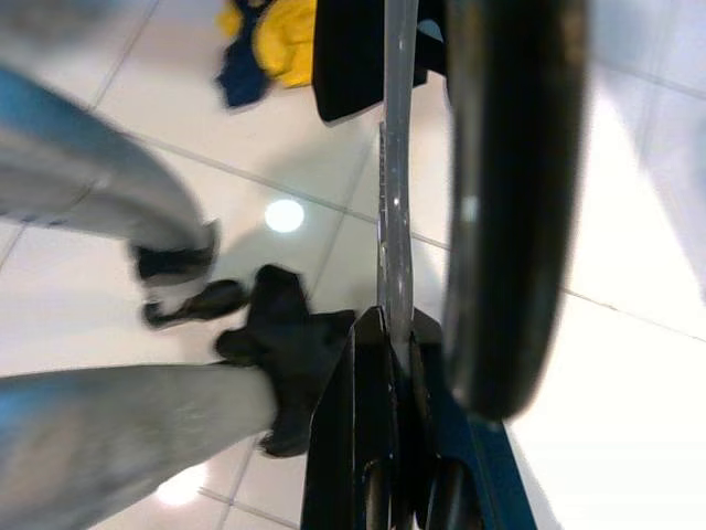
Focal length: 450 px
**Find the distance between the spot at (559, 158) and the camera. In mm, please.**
~63mm

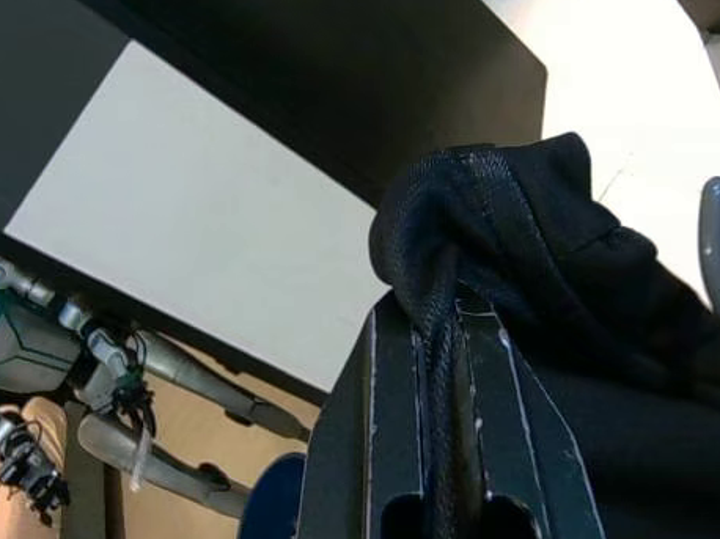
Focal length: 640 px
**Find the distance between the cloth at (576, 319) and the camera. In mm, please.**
~109mm

